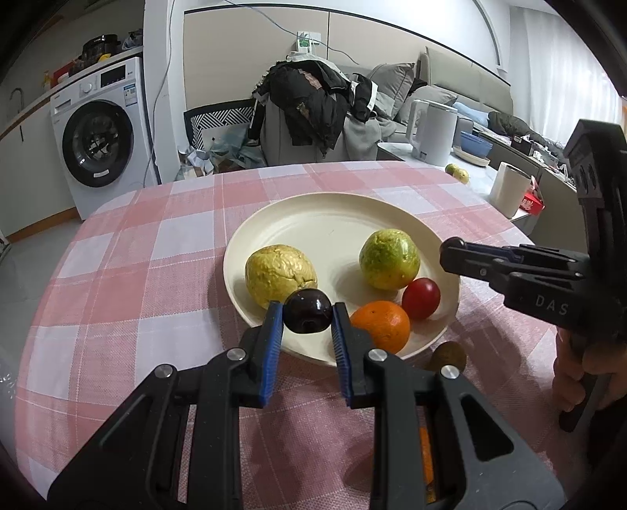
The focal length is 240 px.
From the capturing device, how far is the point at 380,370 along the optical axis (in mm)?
69

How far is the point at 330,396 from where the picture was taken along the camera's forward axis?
153 millimetres

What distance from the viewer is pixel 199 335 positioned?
0.610 ft

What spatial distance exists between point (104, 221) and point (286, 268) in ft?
1.27

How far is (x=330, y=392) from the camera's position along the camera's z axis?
6.10 inches

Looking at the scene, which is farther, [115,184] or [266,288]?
[115,184]

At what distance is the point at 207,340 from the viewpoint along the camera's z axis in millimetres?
183

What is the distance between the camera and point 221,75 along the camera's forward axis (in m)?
1.43

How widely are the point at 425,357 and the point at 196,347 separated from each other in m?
0.20

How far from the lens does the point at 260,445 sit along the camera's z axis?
0.396 ft

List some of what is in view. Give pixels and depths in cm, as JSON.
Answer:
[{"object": "small red fruit", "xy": [421, 298], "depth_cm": 18.6}, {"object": "wrinkled yellow fruit", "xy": [279, 275], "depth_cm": 17.8}, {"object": "brown fruit", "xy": [449, 355], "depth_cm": 14.9}, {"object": "dark plum", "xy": [308, 316], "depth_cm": 11.4}, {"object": "checked tablecloth", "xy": [129, 275], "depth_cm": 23.2}, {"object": "green-yellow fruit", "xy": [390, 259], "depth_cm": 19.7}]

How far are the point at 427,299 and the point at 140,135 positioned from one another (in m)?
1.61

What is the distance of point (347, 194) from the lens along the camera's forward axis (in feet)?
1.05

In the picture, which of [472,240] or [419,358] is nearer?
[419,358]

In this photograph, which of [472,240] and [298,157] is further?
[298,157]

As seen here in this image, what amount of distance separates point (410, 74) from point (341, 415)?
197.4cm

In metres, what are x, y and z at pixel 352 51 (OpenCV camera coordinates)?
(0.386, -1.635, 1.511)

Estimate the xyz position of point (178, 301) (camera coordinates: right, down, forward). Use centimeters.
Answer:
(-12.8, 5.5, 21.1)
